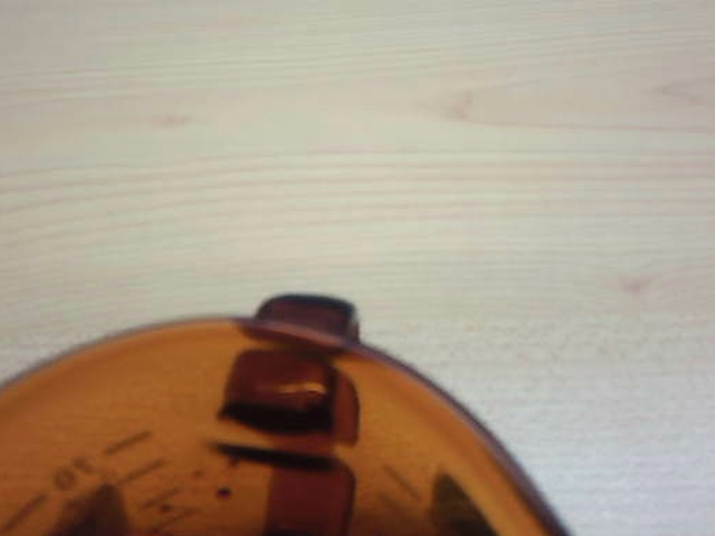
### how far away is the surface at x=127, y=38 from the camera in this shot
Maybe 9.7 inches.

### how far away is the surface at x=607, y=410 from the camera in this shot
Maybe 4.9 inches.

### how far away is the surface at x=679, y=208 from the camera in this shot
Maybe 6.5 inches.

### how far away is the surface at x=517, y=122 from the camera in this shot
Maybe 7.7 inches.

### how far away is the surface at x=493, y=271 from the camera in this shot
Maybe 6.0 inches.

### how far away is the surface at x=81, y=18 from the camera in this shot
Maybe 10.3 inches.

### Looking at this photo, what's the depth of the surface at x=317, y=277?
The camera is 6.0 inches from the surface at x=317, y=277.

